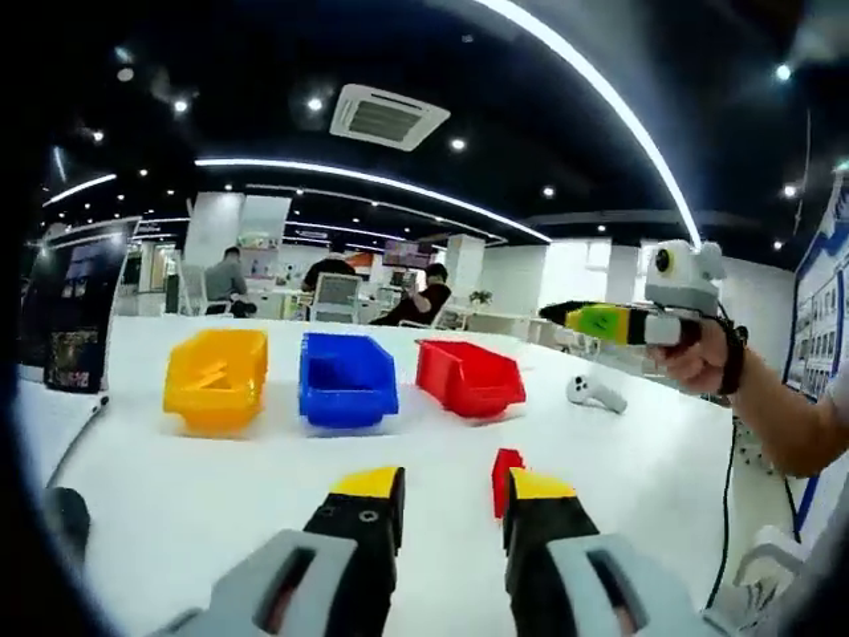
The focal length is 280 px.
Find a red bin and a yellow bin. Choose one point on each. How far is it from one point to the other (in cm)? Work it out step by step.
Red bin: at (446, 378), depth ≈ 41.7 cm
Yellow bin: at (226, 358), depth ≈ 32.5 cm
Difference in the image plane ≈ 32.6 cm
Depth difference = 41.7 - 32.5 = 9.2 cm
Total distance = √(difference in the image plane² + depth difference²) = √(32.6² + 9.2²) = 33.9 cm
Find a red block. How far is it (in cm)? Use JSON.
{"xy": [508, 458], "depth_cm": 23.8}
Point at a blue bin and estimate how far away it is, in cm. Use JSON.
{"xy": [340, 361], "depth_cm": 42.3}
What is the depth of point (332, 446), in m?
0.259
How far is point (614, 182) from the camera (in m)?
2.373
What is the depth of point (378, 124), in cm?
197.9
